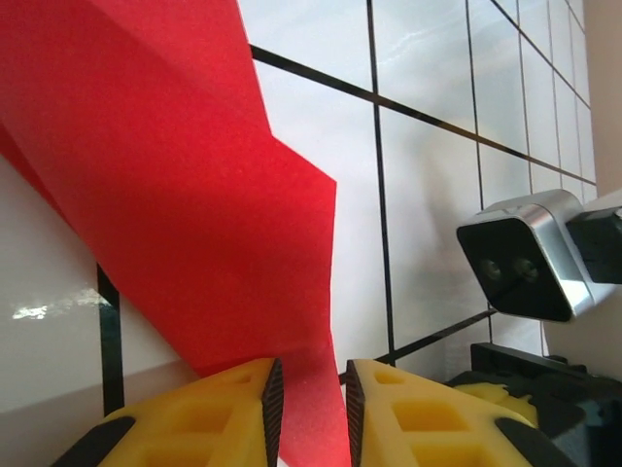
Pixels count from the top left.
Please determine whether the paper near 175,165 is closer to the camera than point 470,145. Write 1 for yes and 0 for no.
1
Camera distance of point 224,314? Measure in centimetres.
8.8
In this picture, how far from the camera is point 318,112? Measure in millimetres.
126
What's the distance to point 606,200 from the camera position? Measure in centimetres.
12.8
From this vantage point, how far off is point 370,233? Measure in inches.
5.6
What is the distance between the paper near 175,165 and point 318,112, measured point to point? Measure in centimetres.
6.2
